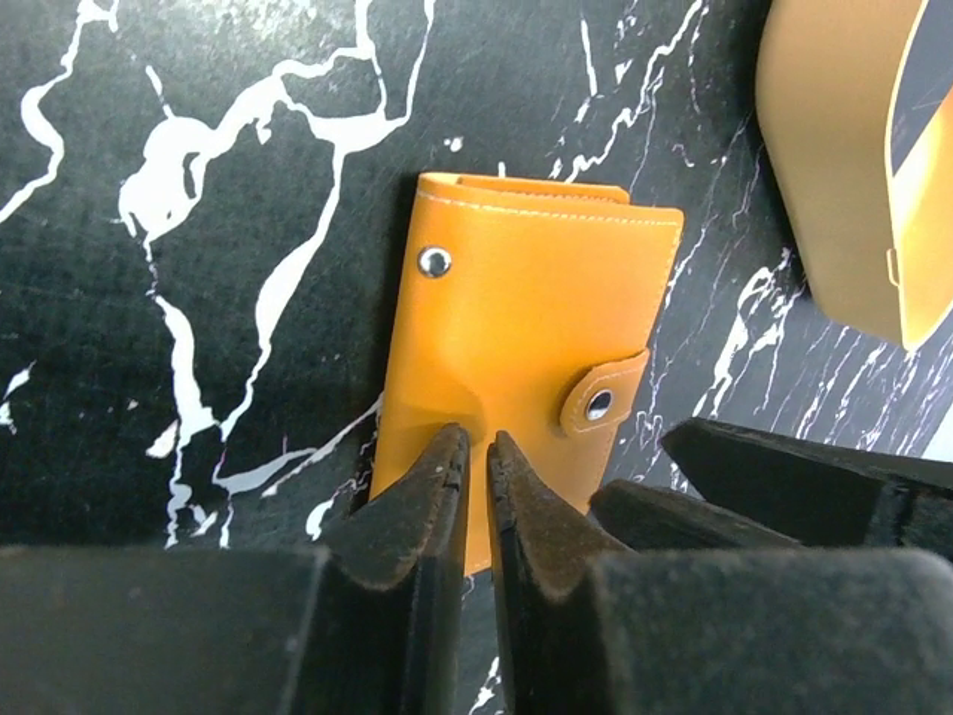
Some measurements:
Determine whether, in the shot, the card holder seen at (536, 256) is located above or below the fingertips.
above
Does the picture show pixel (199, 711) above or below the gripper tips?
below
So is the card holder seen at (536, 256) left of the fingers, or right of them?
right
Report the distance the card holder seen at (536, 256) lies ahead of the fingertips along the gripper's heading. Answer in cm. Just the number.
2.5
